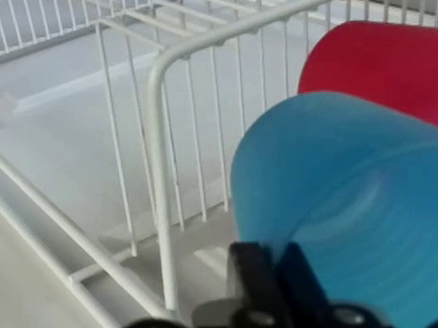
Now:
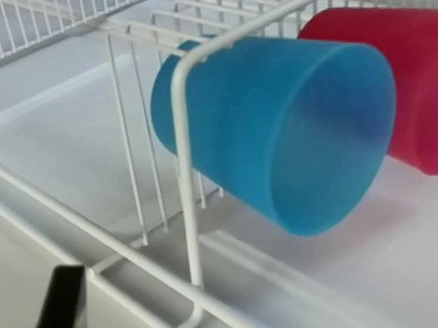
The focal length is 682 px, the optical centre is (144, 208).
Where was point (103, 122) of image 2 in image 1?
[121, 118]
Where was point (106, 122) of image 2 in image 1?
[124, 118]
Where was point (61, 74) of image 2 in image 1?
[90, 65]
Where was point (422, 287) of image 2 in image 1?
out of view
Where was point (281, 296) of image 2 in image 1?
out of view
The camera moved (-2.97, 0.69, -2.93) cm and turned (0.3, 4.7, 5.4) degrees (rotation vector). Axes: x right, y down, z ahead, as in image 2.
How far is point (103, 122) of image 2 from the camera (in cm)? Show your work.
Same point in image 1: (121, 118)
Lens distortion: small
Corrected for the turn = (121, 118) rotated by (-0.3, -4.7, -5.4) degrees = (57, 126)
Disparity in x = 57 - 103 = -46 px
Pixels from centre = 57 - 144 = -87 px
Depth = (focal length × move right - pixels from centre × move ahead) / disparity = (682 × (-2.97) - (-87) × (-2.93)) / (-46) = (-2025.54 - 254.91) / (-46) = -2280.45 / (-46) = 49.6 cm
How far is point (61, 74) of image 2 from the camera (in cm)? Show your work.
Same point in image 1: (90, 65)
Lens distortion: small
Corrected for the turn = (90, 65) rotated by (-0.3, -4.7, -5.4) degrees = (20, 76)
Disparity in x = 20 - 61 = -41 px
Pixels from centre = 20 - 144 = -124 px
Depth = (focal length × move right - pixels from centre × move ahead) / disparity = (682 × (-2.97) - (-124) × (-2.93)) / (-41) = (-2025.54 - 363.32) / (-41) = -2388.86 / (-41) = 58.3 cm
